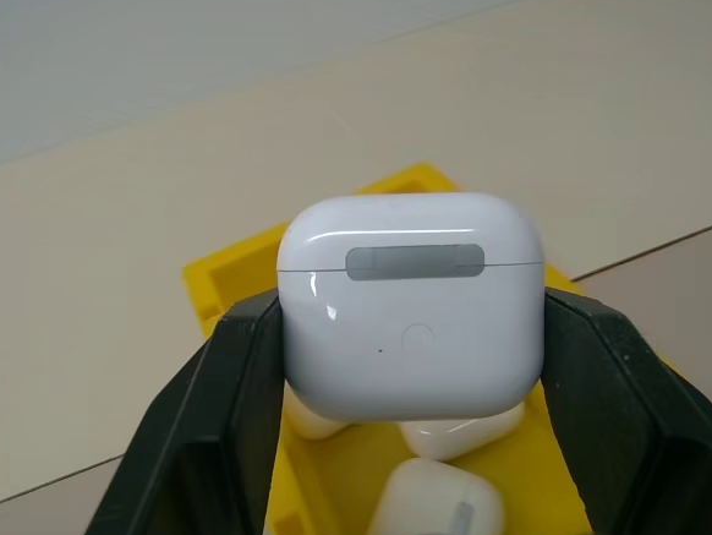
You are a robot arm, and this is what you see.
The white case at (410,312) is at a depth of 8.4 centimeters.
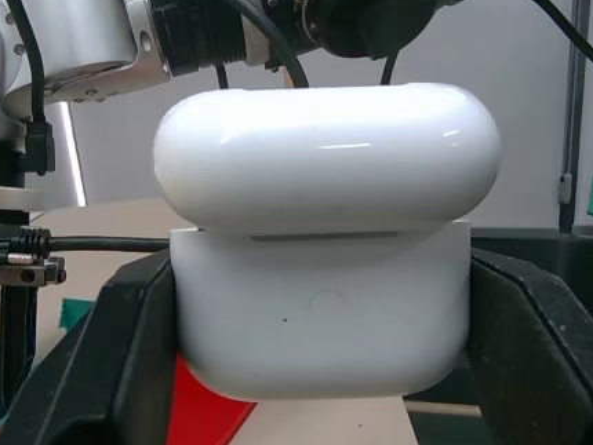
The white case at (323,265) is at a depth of 8.5 centimeters.
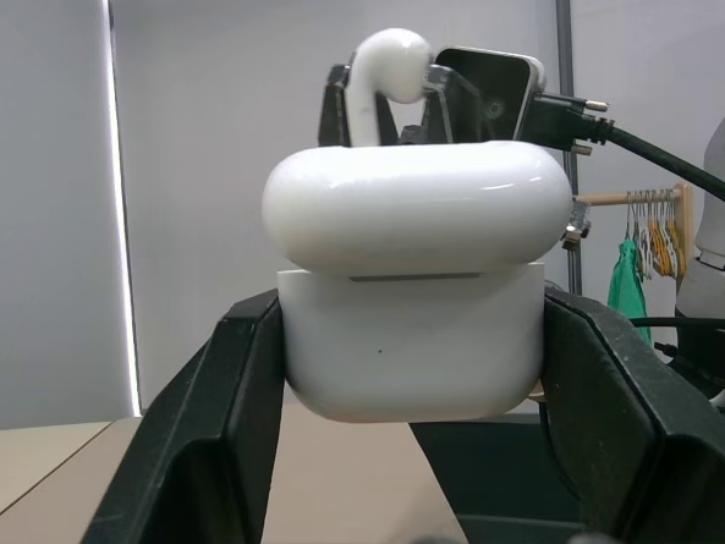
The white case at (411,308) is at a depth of 8.6 centimeters.
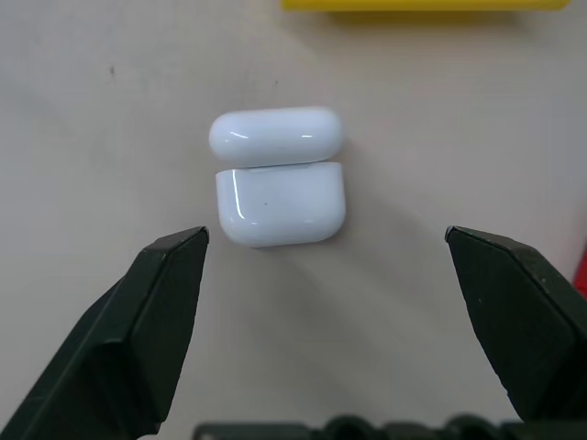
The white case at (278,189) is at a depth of 12.7 centimeters.
